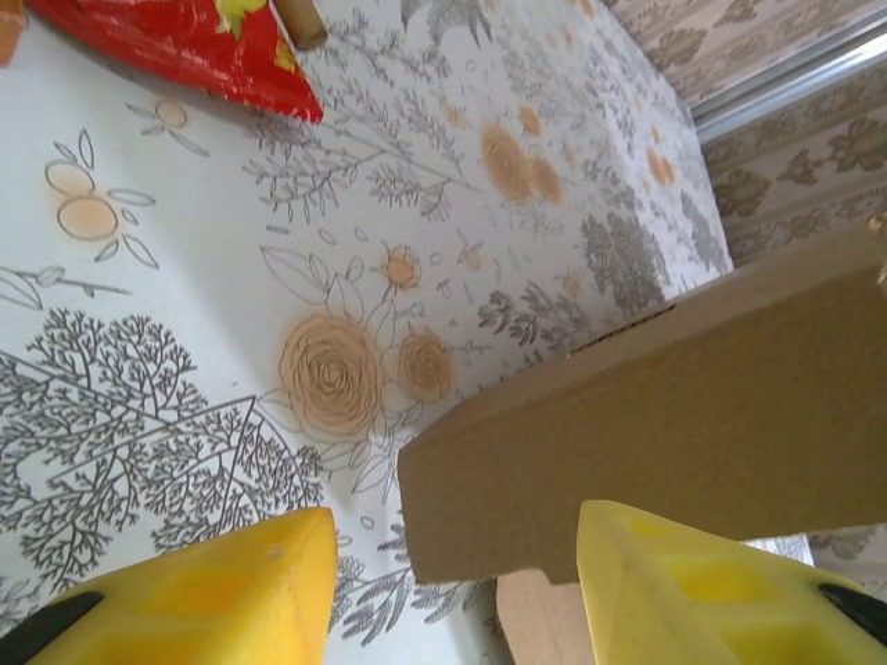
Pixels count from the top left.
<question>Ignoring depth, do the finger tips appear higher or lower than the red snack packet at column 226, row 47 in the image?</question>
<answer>lower</answer>
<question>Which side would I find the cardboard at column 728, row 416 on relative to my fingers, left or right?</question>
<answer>right</answer>
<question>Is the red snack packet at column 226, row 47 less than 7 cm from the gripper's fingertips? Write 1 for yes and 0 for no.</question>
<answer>0</answer>
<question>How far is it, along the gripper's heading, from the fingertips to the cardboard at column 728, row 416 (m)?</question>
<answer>0.026 m</answer>
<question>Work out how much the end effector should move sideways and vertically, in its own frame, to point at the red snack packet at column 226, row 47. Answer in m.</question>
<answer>0.064 m left; 0.078 m up</answer>
